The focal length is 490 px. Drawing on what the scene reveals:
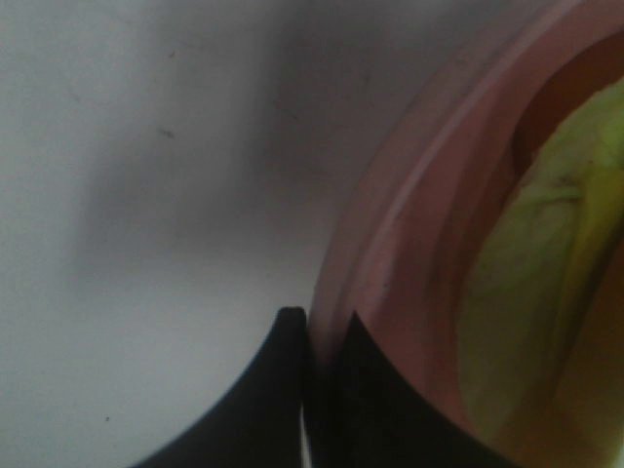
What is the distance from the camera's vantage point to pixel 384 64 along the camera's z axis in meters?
0.184

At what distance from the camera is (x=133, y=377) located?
0.195 meters

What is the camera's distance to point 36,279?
0.560 ft

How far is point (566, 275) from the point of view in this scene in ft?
0.477

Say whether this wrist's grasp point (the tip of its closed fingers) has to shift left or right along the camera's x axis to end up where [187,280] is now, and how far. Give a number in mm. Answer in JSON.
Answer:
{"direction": "left", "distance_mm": 48}

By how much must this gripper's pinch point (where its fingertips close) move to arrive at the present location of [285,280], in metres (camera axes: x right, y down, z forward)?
(-0.011, -0.004, 0.081)

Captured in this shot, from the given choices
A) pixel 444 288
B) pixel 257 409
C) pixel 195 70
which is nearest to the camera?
pixel 257 409

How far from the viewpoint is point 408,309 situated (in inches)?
5.44

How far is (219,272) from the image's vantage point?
191mm

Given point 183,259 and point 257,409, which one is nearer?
point 257,409

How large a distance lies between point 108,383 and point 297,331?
0.126 meters

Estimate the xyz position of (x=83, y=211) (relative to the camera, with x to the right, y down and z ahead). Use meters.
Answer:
(-0.078, -0.002, 0.167)

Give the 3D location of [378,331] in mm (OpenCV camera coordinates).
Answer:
(19, 32, 136)

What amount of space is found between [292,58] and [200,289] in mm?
94

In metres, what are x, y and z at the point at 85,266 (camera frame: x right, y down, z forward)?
(-0.080, 0.018, 0.174)

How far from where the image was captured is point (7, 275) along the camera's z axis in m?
0.167

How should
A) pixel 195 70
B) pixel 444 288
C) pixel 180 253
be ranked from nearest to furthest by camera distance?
pixel 444 288
pixel 195 70
pixel 180 253

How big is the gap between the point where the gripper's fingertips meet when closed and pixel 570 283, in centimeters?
8.1

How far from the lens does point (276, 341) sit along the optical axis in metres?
0.096

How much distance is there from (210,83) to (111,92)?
3.1cm

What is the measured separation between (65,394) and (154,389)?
0.032 metres

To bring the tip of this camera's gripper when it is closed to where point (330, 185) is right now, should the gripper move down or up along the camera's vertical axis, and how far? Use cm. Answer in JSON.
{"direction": "up", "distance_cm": 4.3}

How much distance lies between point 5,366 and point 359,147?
6.06 inches

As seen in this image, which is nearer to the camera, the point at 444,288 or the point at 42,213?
the point at 444,288

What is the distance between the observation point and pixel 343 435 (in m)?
0.079

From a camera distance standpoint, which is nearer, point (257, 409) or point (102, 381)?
point (257, 409)

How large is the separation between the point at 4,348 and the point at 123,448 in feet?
0.214
